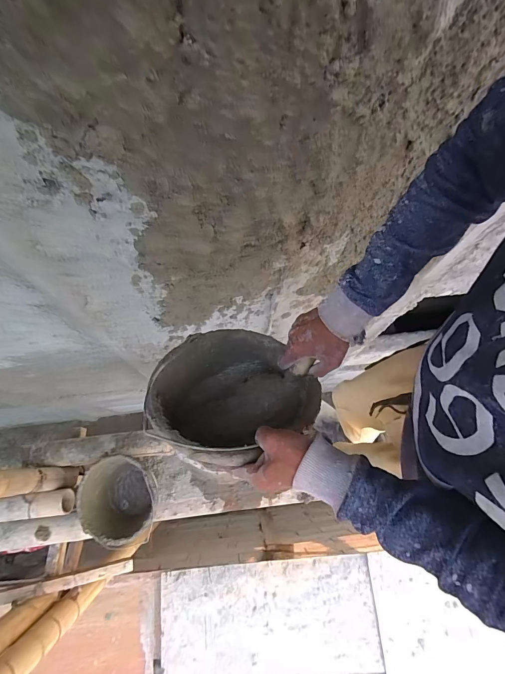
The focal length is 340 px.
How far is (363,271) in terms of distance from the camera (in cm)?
43.4

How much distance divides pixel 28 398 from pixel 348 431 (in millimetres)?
1804

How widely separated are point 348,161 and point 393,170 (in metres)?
0.099

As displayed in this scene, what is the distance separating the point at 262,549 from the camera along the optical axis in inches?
93.34

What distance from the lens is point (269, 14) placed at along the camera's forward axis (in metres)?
0.370

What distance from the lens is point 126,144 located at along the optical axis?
1.600 ft

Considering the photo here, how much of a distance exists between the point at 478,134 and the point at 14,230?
0.723 m

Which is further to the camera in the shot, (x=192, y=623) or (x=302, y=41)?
(x=192, y=623)

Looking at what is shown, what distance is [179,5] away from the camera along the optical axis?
35.5 cm

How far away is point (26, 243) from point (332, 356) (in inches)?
24.72

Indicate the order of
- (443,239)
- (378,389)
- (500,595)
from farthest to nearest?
(378,389), (443,239), (500,595)

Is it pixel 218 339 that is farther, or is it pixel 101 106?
pixel 218 339

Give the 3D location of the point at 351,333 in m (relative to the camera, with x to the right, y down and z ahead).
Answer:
(0.133, -0.004, 0.454)

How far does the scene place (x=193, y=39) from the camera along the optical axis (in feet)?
1.268

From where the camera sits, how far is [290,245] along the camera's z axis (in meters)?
0.792

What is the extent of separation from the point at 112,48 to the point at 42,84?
9.9 cm

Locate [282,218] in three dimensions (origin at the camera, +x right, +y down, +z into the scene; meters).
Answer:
(0.061, -0.241, 0.686)

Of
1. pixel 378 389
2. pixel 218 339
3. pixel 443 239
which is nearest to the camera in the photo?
pixel 443 239

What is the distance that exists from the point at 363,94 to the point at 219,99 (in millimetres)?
200

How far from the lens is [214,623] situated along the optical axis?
1.652 m

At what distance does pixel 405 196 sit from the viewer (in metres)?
0.388

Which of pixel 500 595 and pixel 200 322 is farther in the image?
pixel 200 322

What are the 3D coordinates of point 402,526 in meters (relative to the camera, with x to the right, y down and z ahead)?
(0.141, 0.178, 0.315)
